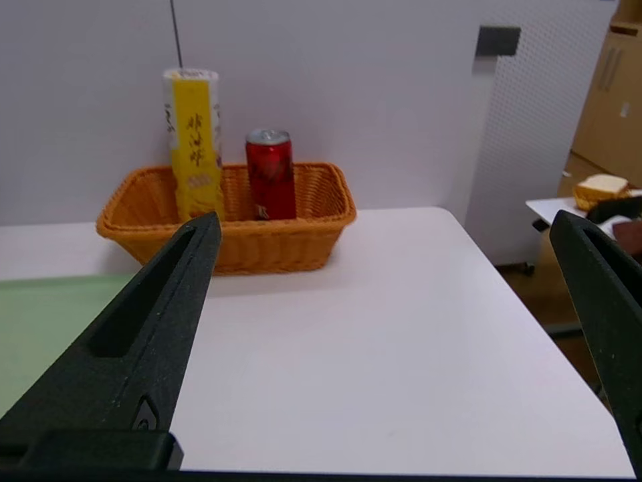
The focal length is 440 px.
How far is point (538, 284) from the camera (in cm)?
147.0
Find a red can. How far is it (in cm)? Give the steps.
Pixel: (267, 141)
Edge pixels: (249, 176), (293, 172)
Size in the image = sqrt((293 - 249)^2 + (176 - 172)^2) = 44 px
Actual size ≈ 5.2 cm
Distance = focal length * actual size / size in the image = 440 * 5.2 / 44 = 52.0 cm
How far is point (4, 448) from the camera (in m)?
0.062
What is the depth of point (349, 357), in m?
0.430
